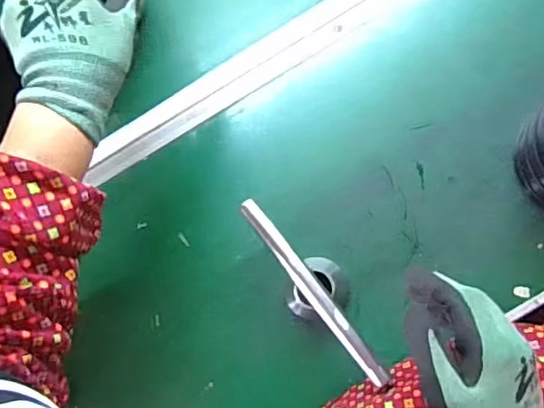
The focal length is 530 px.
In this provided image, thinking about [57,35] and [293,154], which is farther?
[293,154]

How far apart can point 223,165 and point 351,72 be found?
0.17 m

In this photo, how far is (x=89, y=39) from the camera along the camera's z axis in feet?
1.24

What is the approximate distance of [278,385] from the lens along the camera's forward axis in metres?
0.53

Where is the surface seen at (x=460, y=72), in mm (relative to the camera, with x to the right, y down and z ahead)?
(193, -135, 559)

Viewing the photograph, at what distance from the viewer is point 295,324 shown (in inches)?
21.12

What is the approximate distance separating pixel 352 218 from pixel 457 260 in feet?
0.36

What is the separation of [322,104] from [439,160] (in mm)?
133

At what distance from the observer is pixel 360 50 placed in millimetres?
570

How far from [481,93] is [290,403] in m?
0.37

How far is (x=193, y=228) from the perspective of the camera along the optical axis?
0.55m

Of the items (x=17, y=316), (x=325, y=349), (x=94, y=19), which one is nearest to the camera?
(x=17, y=316)

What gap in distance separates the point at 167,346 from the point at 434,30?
427mm

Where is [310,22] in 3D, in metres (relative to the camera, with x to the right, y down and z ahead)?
(0.041, -0.195, 0.587)

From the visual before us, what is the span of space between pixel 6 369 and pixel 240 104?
1.149ft

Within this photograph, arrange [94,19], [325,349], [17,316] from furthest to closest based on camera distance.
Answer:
[325,349], [94,19], [17,316]

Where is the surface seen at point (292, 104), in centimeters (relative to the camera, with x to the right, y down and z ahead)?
(2.1, -10.4, 57.1)

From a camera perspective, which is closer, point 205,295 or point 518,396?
point 518,396

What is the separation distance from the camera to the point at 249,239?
0.55 m

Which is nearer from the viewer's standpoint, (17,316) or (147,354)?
(17,316)

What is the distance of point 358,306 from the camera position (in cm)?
53.0

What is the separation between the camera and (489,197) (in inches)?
20.92

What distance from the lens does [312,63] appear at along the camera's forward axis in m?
0.58
